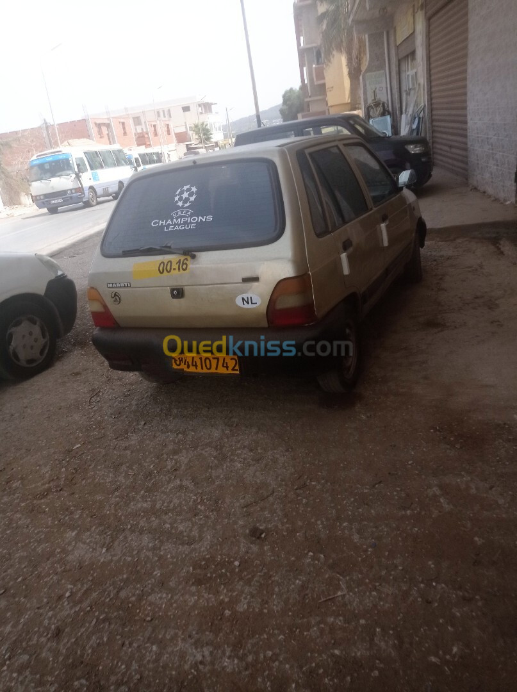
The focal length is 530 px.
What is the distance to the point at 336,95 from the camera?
35625 millimetres

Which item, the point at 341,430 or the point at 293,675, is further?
the point at 341,430

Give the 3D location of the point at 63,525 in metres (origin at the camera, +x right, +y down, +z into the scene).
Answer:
(-1.03, 0.94, 2.81)

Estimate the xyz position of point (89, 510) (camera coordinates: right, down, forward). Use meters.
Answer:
(-0.91, 0.89, 2.88)

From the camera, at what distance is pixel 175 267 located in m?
3.14

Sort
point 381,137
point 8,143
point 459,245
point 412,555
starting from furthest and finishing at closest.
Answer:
point 8,143 > point 381,137 > point 459,245 > point 412,555

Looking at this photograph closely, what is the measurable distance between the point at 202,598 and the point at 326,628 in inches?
20.9

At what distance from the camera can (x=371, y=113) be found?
19.6 metres

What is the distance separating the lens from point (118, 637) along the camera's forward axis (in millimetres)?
2092

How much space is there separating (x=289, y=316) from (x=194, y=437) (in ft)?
3.50

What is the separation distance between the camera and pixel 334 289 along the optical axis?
3.19 metres

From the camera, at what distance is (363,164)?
4340 millimetres

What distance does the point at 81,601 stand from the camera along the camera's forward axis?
2295mm

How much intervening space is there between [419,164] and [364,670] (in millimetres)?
9252

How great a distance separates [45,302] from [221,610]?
3.64 metres

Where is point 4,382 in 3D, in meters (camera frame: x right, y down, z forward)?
(-2.29, 0.33, 4.81)

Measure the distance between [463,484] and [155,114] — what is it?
80196 mm

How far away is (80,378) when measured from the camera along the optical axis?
15.3 feet

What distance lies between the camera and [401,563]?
2.21m

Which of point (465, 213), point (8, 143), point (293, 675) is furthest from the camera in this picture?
point (8, 143)

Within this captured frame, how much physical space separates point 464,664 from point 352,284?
2.25m

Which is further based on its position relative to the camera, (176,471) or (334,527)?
(176,471)

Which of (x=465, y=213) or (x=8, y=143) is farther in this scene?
(x=8, y=143)
